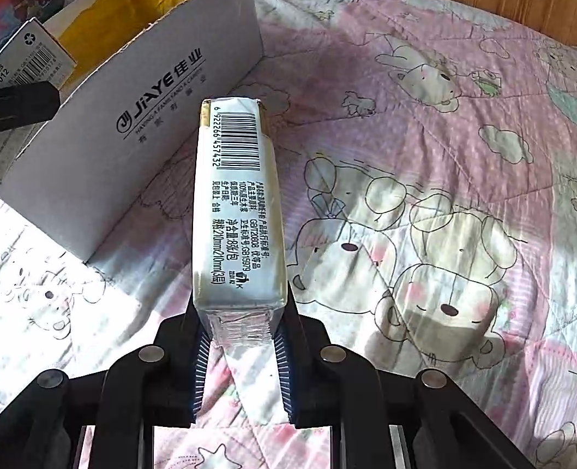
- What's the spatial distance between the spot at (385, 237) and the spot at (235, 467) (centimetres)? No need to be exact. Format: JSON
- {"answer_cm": 19}
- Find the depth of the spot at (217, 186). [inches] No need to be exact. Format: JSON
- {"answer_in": 4}
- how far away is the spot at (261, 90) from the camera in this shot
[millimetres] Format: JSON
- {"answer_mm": 321}
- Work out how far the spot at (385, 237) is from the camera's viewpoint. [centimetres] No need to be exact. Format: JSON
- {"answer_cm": 24}
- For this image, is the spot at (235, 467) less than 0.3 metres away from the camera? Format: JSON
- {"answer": true}
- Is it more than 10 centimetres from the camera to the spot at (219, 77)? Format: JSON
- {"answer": true}
